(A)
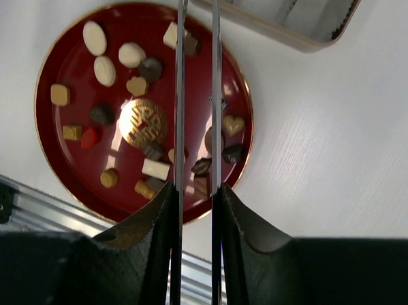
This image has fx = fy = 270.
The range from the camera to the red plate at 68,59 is thirty-six centimetres.
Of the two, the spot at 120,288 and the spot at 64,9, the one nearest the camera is the spot at 120,288.
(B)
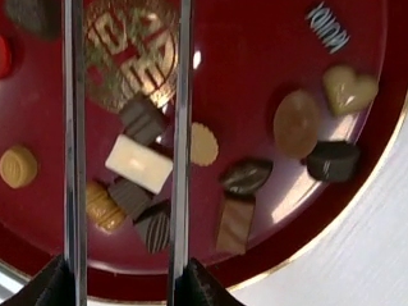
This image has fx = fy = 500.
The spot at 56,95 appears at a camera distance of thirty centimetres.
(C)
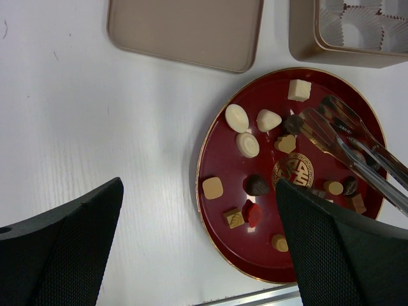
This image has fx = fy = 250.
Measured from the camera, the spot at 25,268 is seven centimetres away.
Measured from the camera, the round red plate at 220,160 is thirty-three centimetres away.
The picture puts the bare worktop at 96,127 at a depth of thirty centimetres.
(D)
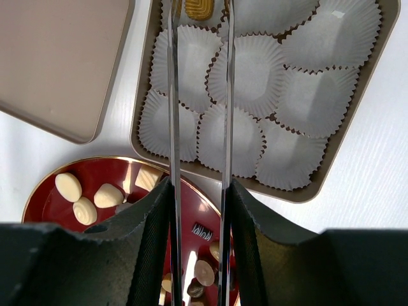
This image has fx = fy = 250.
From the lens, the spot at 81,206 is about thirty-two centimetres away.
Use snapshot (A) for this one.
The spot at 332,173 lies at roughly thirty-five centimetres from the camera.
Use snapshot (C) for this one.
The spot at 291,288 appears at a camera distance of thirty-eight centimetres.
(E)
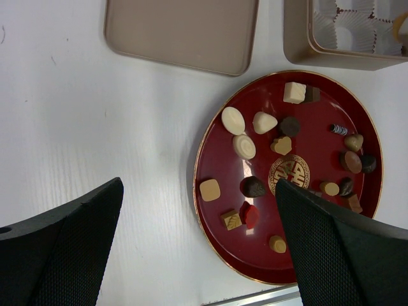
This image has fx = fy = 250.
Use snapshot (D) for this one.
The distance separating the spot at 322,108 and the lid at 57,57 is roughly twenty-nine centimetres.
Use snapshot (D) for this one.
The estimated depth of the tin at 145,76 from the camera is twenty-three centimetres.
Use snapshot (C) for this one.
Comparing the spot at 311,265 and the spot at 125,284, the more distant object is the spot at 125,284.
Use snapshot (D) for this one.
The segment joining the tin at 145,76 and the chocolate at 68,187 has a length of eighteen centimetres.
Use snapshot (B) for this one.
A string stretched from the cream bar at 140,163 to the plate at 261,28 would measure ten centimetres.
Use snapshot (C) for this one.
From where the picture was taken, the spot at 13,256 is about six centimetres away.
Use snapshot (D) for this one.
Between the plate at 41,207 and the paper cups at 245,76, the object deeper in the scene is the plate.
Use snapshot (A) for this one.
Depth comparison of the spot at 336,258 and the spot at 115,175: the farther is the spot at 115,175.
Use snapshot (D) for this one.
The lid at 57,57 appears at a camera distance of twenty-eight centimetres.
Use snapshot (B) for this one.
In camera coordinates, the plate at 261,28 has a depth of twenty-nine centimetres.
